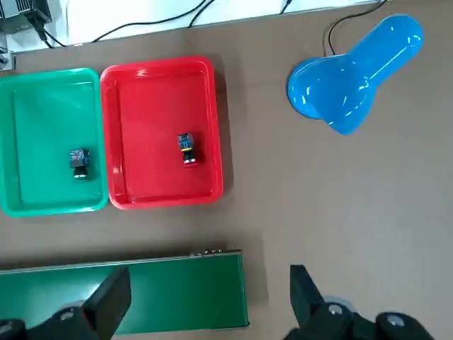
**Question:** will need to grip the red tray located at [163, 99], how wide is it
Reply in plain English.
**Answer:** Close to 26.0 centimetres.

